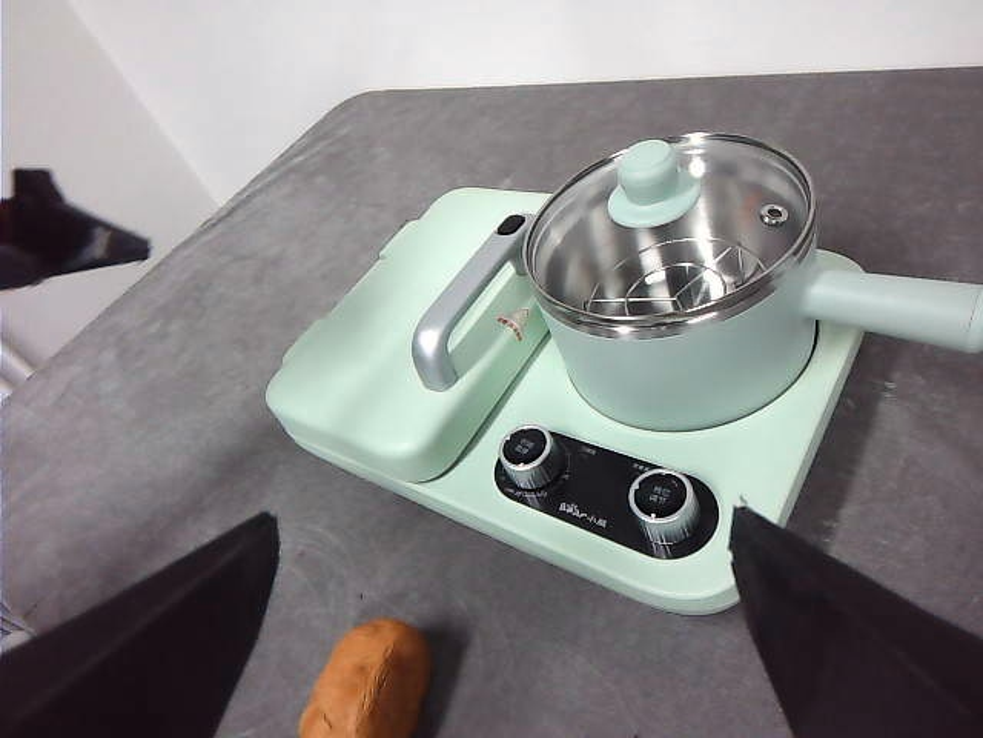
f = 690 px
For the jaws to reach the potato, they need to travel 0.073 meters left, 0.212 meters down and 0.178 meters forward.
